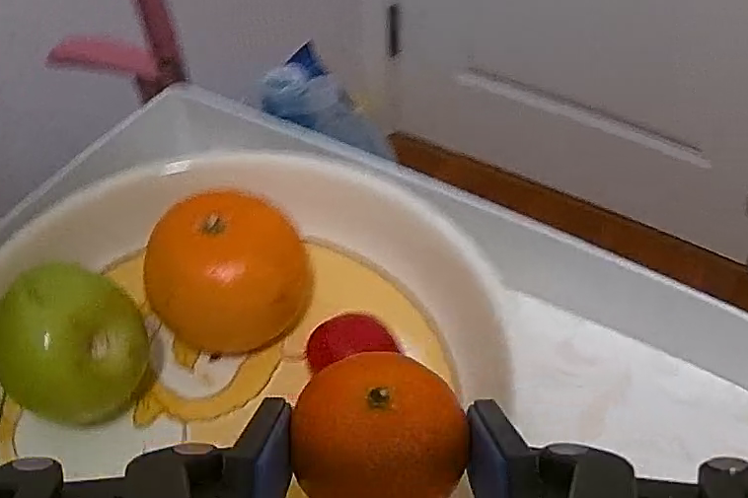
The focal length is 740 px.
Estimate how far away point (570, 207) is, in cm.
139.9
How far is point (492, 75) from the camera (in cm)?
131.6
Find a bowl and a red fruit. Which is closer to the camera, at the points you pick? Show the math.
Bowl: at (383, 252), depth ~ 27.8 cm
Red fruit: at (344, 332), depth ~ 23.6 cm
Depths: 23.6 < 27.8
Closer: red fruit
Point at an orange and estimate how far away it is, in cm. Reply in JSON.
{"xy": [377, 426], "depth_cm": 12.5}
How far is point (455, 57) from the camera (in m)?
1.336
